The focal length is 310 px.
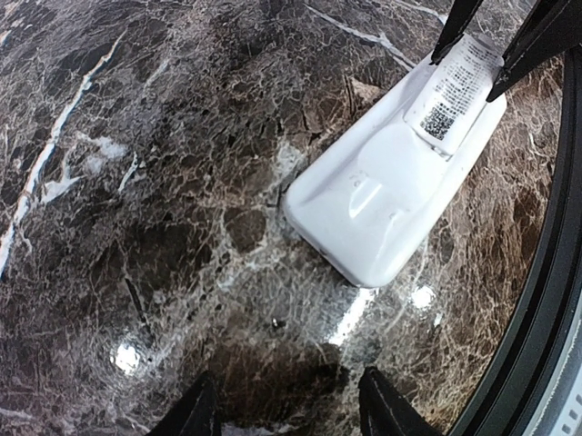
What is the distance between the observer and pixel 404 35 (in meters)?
0.147

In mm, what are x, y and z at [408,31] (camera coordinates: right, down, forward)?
(73, -110, 149)

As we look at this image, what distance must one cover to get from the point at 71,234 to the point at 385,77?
158 mm

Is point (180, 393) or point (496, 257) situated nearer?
point (180, 393)

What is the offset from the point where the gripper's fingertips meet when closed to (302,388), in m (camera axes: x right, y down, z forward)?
(0.005, 0.009, 0.012)

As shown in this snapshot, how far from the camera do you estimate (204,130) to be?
0.119 metres

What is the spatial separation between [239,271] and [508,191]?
141mm

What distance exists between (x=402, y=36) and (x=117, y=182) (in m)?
0.164

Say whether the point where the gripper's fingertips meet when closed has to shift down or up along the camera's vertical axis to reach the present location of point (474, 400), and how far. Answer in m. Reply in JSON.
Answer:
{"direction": "down", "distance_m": 0.031}

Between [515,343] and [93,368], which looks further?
[515,343]

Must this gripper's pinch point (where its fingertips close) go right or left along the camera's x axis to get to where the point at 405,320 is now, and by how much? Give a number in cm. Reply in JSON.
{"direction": "right", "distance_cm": 4.6}

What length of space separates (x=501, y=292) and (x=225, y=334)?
127 millimetres

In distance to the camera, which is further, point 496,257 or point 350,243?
point 496,257

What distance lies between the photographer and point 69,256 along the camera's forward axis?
10.2cm

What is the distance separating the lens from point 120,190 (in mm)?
110

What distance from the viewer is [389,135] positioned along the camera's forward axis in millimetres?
106

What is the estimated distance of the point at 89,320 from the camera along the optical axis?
9.8 cm

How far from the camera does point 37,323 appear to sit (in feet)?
0.308

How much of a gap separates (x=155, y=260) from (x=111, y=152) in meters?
0.049

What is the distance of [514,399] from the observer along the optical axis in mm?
112

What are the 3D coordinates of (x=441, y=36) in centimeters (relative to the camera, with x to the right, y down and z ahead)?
(6.3, -7.3, 9.9)

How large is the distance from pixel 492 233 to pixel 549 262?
0.174 feet

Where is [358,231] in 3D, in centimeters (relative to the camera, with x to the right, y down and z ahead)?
(2.5, 0.4, 10.0)

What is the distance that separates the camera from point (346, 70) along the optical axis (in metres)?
0.135

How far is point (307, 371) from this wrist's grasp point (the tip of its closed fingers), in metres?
0.015
